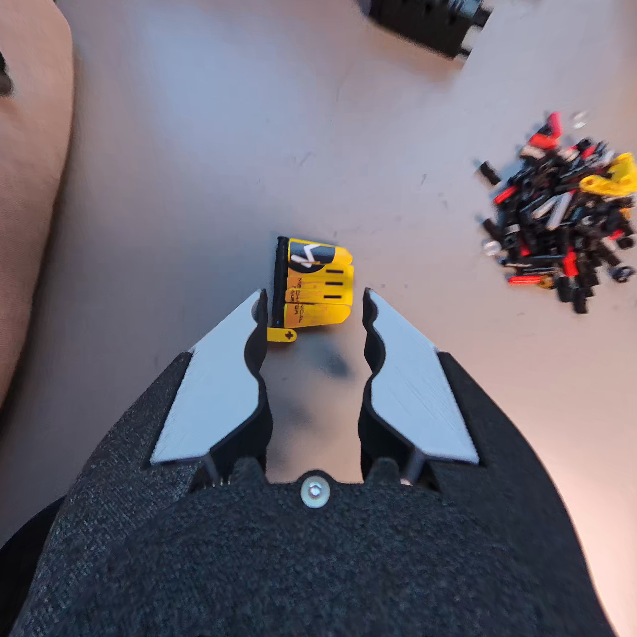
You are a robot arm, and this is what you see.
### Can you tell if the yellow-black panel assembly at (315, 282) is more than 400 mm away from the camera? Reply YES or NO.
NO.

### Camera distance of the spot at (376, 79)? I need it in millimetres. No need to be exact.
About 180 mm.

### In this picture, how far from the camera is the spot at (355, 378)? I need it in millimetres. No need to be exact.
About 160 mm.

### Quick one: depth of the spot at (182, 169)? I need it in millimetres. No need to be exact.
About 174 mm.

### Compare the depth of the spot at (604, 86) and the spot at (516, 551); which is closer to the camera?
The spot at (516, 551).

